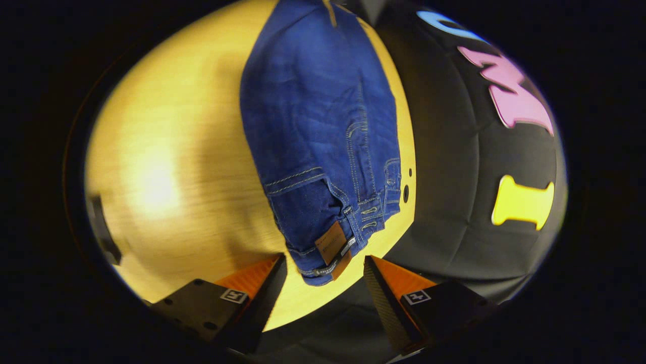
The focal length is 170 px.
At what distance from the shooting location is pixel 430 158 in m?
0.471

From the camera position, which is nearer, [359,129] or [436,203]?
[359,129]

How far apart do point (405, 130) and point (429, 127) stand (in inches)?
4.44

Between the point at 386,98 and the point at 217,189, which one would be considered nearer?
the point at 217,189

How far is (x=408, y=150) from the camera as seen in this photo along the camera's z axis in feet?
1.490

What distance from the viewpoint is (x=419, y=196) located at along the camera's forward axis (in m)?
0.537

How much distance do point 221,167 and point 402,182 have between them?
433 millimetres

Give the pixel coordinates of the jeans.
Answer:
[318,117]

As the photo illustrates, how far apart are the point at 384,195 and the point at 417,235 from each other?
42.5 cm

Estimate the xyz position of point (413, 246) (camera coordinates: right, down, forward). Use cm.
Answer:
(38.5, 29.8, 57.5)

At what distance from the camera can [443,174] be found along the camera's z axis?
0.441 metres

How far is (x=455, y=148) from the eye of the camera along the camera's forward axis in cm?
38.2

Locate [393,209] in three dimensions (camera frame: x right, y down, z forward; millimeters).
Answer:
(164, 63, 352)

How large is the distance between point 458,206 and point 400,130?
1.148 feet

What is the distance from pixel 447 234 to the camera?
444 mm

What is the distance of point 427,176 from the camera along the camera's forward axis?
0.497 meters

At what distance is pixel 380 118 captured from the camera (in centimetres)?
28.5

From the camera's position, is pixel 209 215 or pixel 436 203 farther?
pixel 436 203
